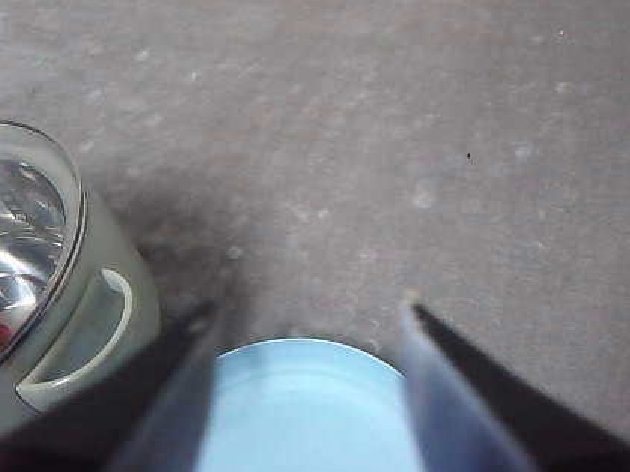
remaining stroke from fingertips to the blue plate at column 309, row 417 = 0.209 meters.
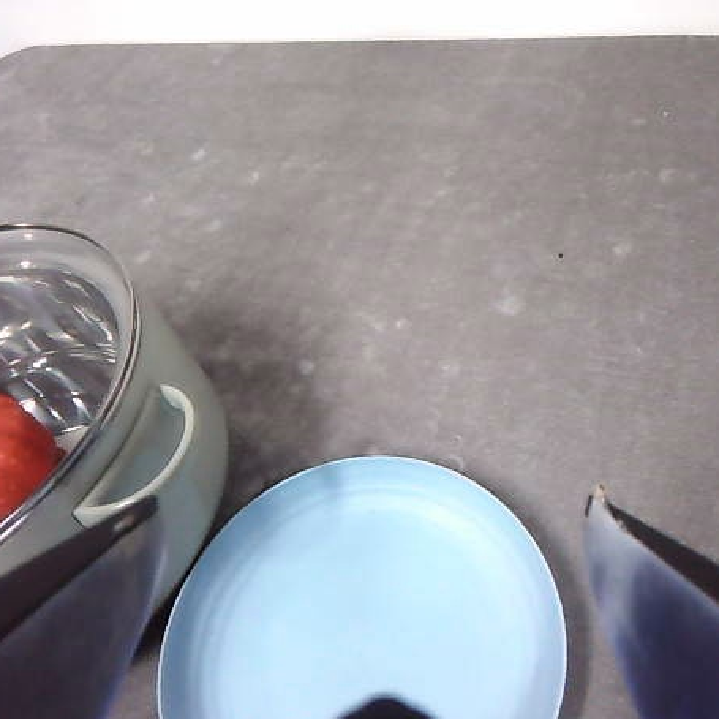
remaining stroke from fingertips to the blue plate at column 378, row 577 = 0.204 meters.
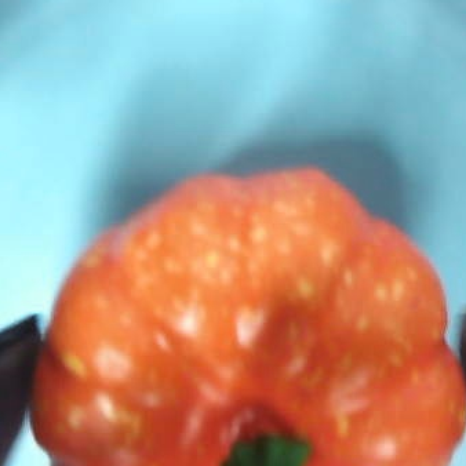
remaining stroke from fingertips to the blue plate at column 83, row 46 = 0.039 meters.
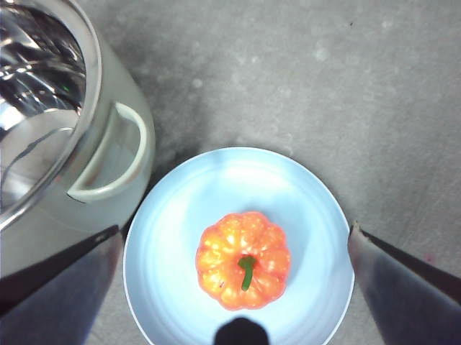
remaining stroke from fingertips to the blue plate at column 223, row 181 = 0.186 meters.
